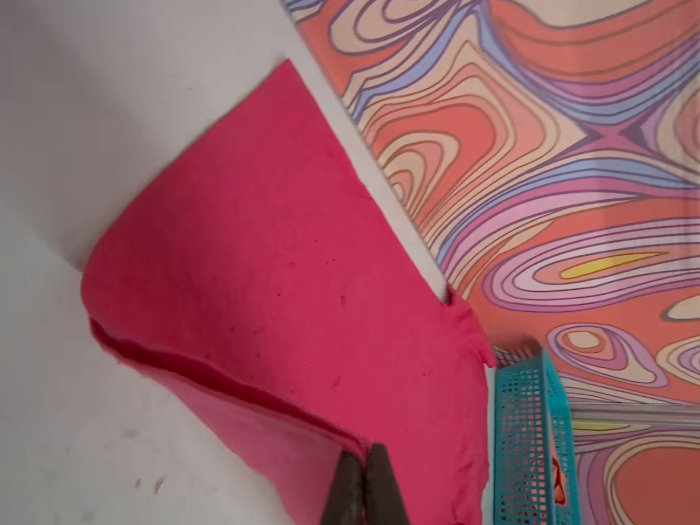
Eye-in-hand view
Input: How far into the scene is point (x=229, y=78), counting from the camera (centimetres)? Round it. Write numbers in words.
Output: thirty-two centimetres
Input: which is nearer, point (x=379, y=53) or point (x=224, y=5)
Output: point (x=224, y=5)
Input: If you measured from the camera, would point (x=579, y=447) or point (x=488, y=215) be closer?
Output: point (x=488, y=215)
